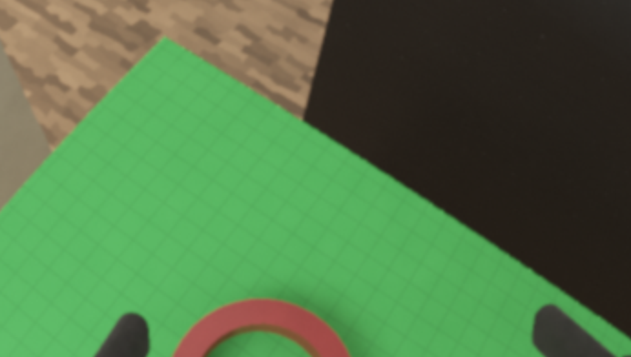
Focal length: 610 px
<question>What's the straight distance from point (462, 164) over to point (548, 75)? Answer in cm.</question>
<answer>26.7 cm</answer>
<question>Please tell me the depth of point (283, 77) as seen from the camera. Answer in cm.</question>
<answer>137.3 cm</answer>
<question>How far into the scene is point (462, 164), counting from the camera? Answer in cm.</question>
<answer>94.1 cm</answer>
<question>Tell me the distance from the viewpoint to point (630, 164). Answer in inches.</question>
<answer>28.5 in</answer>
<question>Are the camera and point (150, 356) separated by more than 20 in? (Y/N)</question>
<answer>N</answer>
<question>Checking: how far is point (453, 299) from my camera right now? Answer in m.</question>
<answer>0.376 m</answer>
